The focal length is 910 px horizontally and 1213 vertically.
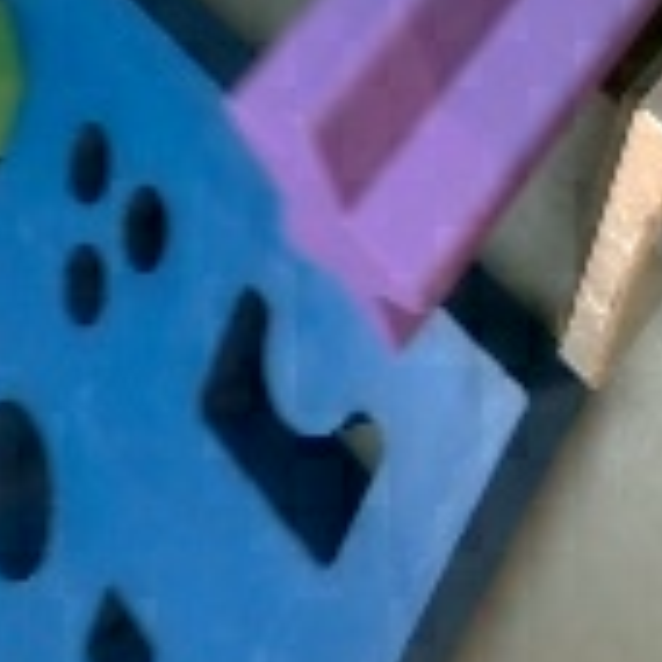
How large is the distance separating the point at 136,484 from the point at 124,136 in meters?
0.07

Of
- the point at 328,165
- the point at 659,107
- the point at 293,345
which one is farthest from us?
the point at 293,345

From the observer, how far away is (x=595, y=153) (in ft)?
0.77

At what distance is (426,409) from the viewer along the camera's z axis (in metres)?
0.21

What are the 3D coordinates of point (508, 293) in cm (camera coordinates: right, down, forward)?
(4.8, -0.8, 24.5)

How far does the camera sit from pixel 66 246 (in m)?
0.27

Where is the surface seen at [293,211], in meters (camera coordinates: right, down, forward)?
(-0.006, -0.015, 0.153)

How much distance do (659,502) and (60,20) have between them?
0.19m

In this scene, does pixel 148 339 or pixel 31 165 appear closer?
pixel 148 339

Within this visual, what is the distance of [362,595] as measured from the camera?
8.53 inches

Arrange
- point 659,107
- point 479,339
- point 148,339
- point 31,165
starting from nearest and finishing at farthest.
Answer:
point 659,107 → point 479,339 → point 148,339 → point 31,165

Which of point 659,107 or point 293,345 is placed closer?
point 659,107

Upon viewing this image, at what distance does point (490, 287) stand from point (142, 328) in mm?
95

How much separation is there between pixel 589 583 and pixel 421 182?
131 mm

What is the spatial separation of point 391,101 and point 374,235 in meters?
0.01

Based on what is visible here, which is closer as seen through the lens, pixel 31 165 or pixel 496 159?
pixel 496 159

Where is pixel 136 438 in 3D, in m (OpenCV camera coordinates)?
(-0.054, 0.022, 0.254)

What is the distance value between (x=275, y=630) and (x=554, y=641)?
7.4 cm

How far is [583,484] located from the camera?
0.781 feet

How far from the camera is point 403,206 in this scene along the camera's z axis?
0.451ft

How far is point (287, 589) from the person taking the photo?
0.748 feet

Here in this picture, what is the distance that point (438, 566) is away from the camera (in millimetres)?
206

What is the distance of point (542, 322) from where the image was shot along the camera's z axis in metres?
0.24
